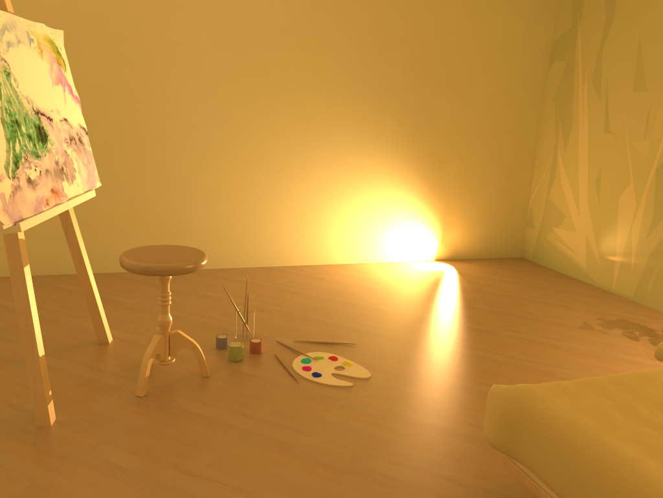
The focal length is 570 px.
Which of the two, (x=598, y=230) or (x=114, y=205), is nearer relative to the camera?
(x=114, y=205)

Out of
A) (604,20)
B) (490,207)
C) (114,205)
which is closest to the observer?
(114,205)

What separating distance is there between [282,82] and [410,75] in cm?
100

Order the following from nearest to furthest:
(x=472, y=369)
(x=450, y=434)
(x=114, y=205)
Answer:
(x=450, y=434)
(x=472, y=369)
(x=114, y=205)

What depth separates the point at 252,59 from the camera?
3.90 metres

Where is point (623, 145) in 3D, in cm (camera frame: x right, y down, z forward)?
(206, -73, 405)

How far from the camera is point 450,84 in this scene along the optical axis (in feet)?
14.6

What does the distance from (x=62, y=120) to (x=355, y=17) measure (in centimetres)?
236

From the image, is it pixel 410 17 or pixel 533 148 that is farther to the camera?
pixel 533 148

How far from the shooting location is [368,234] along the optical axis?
4.52 m

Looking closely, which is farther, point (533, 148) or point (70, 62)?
point (533, 148)

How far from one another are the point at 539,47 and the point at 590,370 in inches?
115

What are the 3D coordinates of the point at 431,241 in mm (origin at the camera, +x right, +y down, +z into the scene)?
(826, -61, 4740)

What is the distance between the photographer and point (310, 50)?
4.02 m

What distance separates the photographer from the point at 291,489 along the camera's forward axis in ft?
5.92

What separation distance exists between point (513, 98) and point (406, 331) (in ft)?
8.19

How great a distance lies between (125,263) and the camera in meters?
2.23

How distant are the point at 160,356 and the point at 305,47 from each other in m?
2.51

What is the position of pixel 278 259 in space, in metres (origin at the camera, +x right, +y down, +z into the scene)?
(-0.40, 0.08, 4.31)

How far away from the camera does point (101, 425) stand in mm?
2088

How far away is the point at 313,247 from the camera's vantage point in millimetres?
4389

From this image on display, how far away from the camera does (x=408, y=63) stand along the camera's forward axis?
14.1 ft

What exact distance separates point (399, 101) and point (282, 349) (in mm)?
2329
